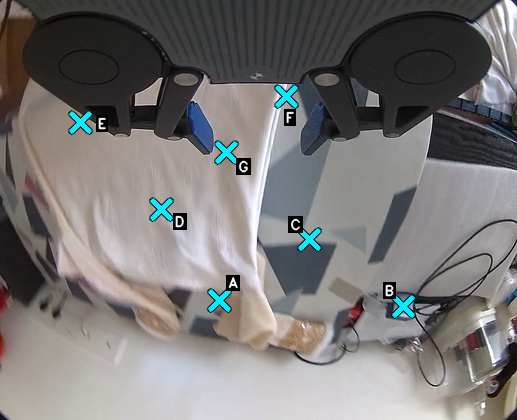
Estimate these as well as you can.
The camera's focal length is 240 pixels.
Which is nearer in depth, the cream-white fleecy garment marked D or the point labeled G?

the point labeled G

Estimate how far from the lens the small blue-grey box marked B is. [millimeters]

393 millimetres

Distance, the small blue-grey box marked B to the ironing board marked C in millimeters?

277 millimetres

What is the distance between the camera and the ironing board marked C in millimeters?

340 millimetres

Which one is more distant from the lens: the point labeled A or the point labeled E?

the point labeled A

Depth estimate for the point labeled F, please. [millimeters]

240 millimetres

